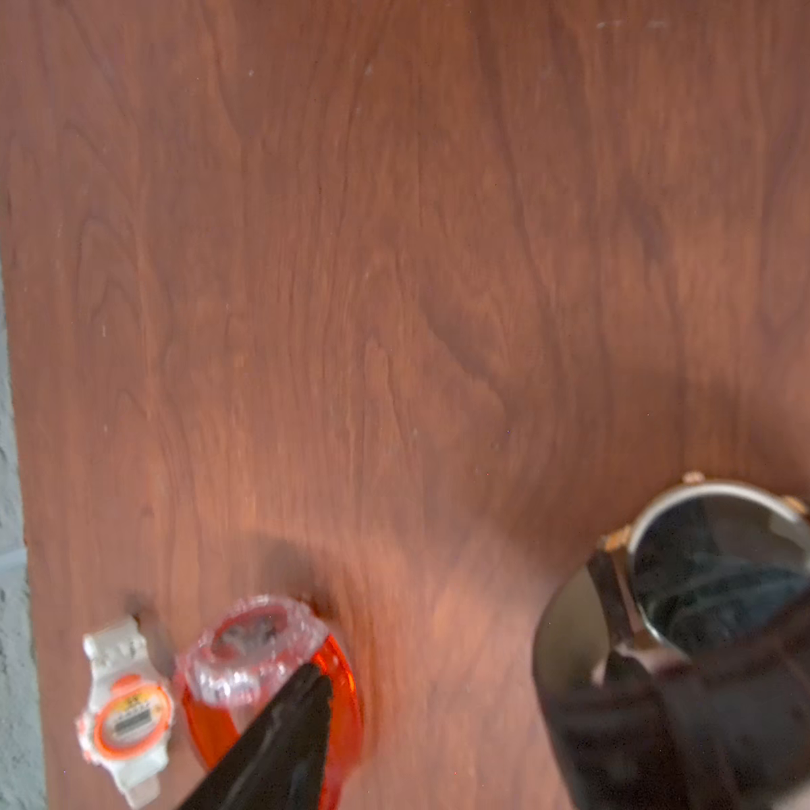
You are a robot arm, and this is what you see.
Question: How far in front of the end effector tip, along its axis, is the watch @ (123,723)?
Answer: 5.2 cm

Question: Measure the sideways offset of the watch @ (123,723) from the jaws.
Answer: left by 14.6 cm

